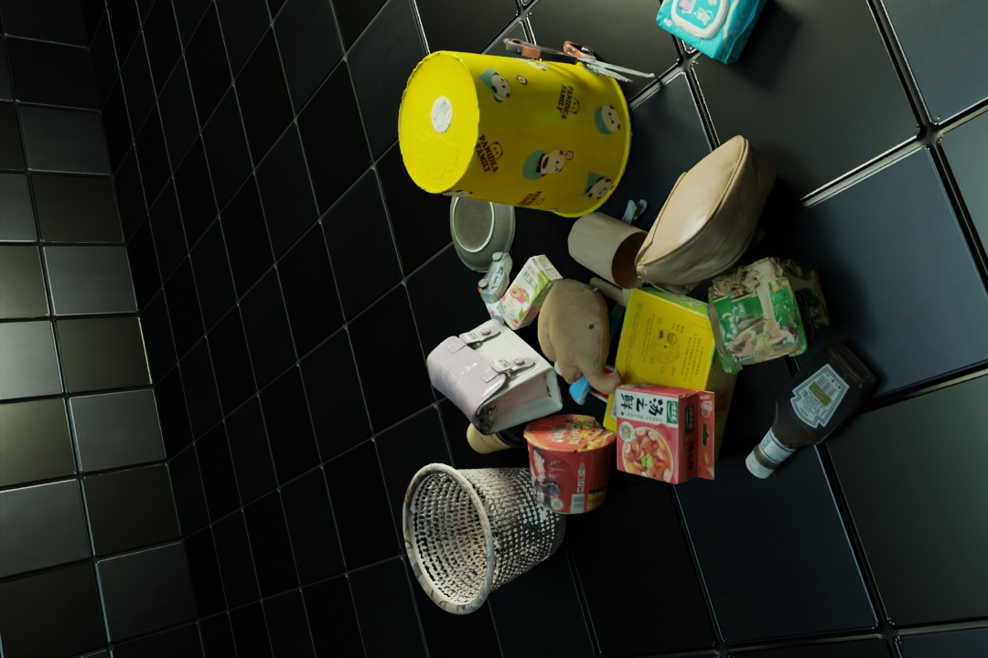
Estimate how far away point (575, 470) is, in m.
1.183
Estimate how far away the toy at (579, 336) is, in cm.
118.6
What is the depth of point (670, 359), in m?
1.084
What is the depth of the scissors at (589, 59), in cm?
116.2
